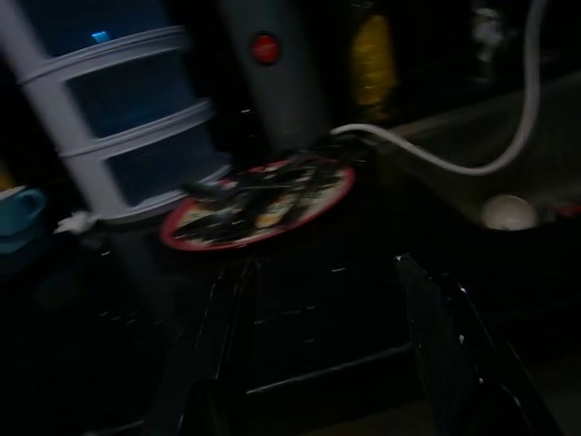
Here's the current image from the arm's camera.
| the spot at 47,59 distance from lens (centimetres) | 43.0 |
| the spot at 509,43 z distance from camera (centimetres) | 59.0 |
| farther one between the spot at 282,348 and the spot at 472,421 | spot at 282,348 |
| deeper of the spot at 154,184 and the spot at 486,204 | spot at 486,204 |
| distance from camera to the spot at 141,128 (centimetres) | 47.2 |
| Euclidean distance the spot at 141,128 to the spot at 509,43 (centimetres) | 57.6 |
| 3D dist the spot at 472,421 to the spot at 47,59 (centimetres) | 53.5 |
